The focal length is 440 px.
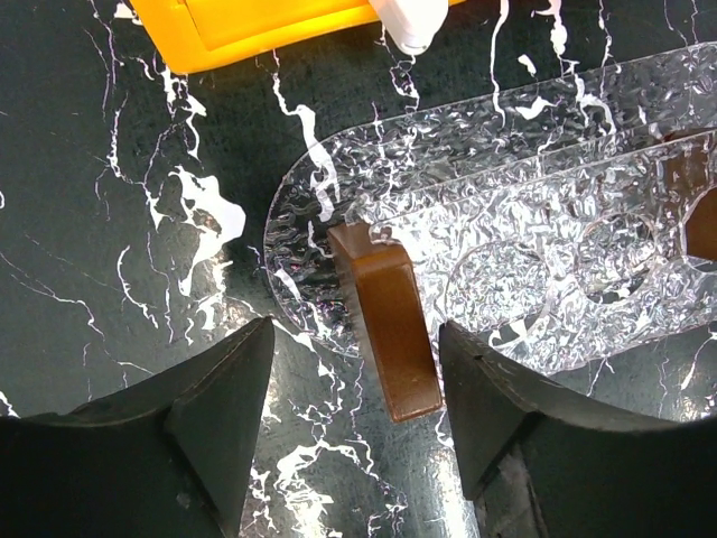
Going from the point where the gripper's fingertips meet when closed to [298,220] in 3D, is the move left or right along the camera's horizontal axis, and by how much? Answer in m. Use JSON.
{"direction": "left", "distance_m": 0.027}

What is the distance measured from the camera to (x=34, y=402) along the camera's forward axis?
20.4 centimetres

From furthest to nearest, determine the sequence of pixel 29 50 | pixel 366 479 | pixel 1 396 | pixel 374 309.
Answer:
1. pixel 366 479
2. pixel 1 396
3. pixel 29 50
4. pixel 374 309

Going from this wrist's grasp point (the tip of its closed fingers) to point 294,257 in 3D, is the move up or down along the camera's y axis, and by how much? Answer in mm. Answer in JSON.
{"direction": "up", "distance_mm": 27}

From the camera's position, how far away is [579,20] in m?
0.21

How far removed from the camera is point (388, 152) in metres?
0.20

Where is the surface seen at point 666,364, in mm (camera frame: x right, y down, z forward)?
(190, 57, 268)

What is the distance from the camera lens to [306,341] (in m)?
0.22

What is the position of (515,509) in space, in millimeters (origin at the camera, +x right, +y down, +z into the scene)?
(28, 43, 79)

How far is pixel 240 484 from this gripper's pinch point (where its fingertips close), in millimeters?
59

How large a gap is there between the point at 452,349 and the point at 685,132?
0.20 metres

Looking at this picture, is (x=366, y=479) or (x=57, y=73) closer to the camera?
(x=57, y=73)

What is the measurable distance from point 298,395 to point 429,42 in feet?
0.57

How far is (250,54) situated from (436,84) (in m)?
0.09

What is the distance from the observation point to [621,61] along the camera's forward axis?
0.22 m

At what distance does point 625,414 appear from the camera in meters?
0.07

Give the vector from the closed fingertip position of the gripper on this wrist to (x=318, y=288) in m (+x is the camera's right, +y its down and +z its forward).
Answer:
(-0.018, -0.012, 0.066)

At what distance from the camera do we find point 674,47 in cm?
21.9

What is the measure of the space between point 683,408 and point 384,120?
265mm

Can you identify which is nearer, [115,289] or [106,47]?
[106,47]

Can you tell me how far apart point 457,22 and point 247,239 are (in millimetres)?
138

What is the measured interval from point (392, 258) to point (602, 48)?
0.558ft

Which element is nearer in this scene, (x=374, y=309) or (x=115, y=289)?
(x=374, y=309)

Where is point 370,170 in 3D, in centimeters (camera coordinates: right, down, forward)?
(0.5, -4.8, 20.6)

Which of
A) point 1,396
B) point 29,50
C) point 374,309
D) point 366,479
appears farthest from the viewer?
point 366,479

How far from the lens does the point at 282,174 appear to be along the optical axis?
0.655ft

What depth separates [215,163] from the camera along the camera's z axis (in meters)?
0.19
